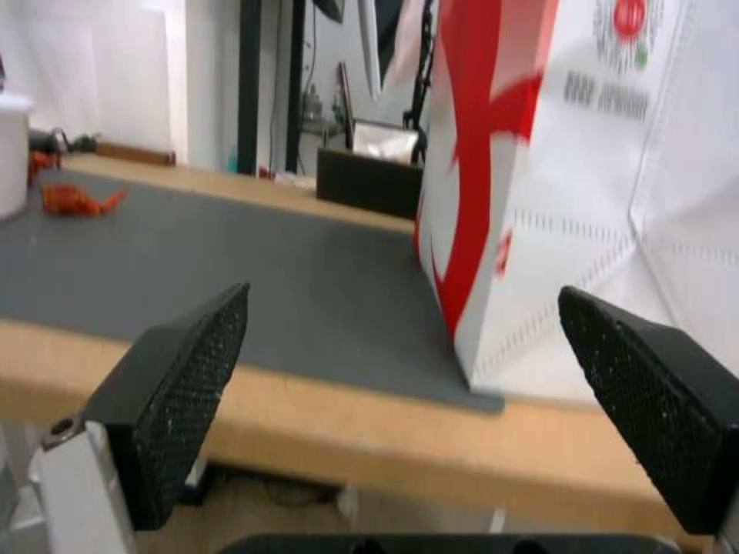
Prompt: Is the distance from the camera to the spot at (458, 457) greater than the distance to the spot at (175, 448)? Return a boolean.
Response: True

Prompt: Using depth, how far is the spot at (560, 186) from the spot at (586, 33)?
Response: Approximately 65 millimeters.

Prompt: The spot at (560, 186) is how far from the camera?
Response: Approximately 229 millimeters.

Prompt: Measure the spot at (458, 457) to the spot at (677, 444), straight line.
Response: Approximately 140 millimeters.

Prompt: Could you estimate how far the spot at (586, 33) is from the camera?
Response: Approximately 209 millimeters.

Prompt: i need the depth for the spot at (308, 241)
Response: Approximately 502 millimeters.

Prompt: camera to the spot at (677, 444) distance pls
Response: Approximately 77 millimeters.

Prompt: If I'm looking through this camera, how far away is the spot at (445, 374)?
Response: Approximately 277 millimeters.

